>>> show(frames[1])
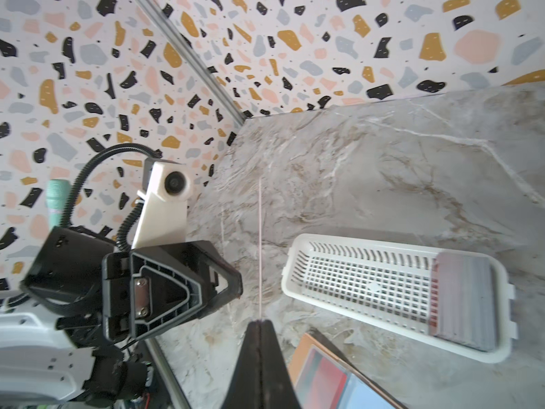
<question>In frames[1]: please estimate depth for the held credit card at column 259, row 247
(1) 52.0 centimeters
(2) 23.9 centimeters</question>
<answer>(1) 52.0 centimeters</answer>
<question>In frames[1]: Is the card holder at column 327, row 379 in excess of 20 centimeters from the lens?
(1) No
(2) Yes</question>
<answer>(2) Yes</answer>
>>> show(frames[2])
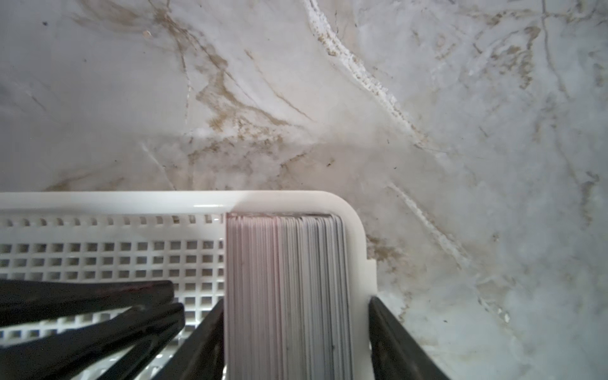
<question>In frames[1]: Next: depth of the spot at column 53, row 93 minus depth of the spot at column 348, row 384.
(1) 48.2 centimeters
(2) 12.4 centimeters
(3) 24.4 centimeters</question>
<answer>(3) 24.4 centimeters</answer>
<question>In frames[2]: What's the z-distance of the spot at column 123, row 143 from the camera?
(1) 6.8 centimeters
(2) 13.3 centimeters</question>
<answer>(2) 13.3 centimeters</answer>
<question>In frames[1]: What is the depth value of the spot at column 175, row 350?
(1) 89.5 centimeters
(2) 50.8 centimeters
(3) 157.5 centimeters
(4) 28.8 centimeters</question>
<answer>(2) 50.8 centimeters</answer>
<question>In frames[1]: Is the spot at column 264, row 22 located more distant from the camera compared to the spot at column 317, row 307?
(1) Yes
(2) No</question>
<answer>(1) Yes</answer>
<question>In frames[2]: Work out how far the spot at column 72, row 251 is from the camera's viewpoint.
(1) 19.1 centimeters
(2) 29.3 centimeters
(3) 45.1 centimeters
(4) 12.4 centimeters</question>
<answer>(4) 12.4 centimeters</answer>
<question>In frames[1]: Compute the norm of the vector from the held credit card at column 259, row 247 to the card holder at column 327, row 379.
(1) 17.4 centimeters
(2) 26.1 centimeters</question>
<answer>(2) 26.1 centimeters</answer>
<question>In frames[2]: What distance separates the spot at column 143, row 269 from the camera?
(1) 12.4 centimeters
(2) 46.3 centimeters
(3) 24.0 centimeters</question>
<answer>(1) 12.4 centimeters</answer>
